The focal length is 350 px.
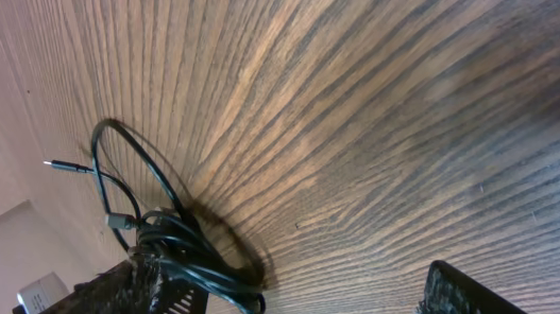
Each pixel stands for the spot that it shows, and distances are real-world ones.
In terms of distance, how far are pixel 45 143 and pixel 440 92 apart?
1.557 feet

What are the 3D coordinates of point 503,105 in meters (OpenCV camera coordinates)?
(0.061, -0.014, 0.091)

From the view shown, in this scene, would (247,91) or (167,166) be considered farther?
(167,166)

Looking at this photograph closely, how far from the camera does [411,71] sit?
10.1cm

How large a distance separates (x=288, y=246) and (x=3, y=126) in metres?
0.538

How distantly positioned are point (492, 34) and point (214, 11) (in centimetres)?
9.8

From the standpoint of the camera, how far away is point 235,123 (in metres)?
0.170

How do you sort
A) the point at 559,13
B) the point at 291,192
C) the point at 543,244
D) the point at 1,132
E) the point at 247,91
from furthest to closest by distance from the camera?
1. the point at 1,132
2. the point at 291,192
3. the point at 247,91
4. the point at 543,244
5. the point at 559,13

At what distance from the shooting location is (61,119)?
0.334m

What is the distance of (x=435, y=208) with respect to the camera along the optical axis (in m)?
0.126

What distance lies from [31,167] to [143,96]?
0.514 m

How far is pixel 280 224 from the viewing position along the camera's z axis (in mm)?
201

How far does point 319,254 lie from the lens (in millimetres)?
194

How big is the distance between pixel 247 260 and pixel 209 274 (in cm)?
2.9

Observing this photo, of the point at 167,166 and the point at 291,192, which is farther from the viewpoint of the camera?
the point at 167,166

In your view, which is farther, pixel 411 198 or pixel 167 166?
pixel 167 166

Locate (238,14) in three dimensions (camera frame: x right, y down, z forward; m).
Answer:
(-0.015, -0.053, 0.128)

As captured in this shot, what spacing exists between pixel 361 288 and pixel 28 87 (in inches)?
13.86

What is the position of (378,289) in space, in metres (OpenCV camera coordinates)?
(0.052, 0.069, 0.179)

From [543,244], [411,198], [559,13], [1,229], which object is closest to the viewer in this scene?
[559,13]

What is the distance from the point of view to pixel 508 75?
86mm

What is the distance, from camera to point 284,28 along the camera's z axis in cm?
12.0

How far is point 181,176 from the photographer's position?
24.4 cm
